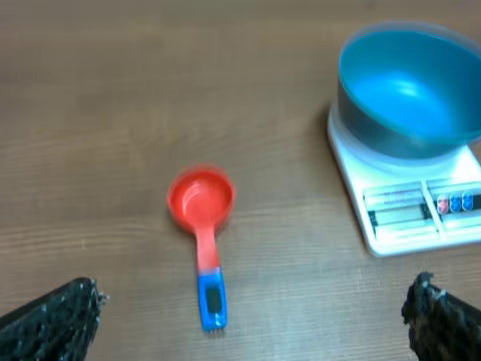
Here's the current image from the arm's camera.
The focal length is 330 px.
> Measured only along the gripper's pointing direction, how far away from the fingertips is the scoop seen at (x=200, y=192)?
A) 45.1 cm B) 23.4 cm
B
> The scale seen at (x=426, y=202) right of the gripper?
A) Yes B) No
A
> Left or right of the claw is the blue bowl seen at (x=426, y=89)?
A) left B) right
B
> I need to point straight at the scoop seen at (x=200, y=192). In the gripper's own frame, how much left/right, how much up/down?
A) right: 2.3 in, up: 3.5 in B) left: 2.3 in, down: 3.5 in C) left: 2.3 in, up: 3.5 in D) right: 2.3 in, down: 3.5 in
B
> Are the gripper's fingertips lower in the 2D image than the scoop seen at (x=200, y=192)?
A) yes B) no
A
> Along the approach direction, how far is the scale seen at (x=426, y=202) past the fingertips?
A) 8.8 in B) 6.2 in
A
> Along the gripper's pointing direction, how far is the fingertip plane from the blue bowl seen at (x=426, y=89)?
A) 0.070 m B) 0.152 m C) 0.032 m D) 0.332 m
D
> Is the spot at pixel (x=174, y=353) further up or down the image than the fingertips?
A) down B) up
A
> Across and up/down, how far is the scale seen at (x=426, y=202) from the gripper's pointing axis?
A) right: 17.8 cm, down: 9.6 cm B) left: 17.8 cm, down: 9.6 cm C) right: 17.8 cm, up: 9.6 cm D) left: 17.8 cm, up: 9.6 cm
A
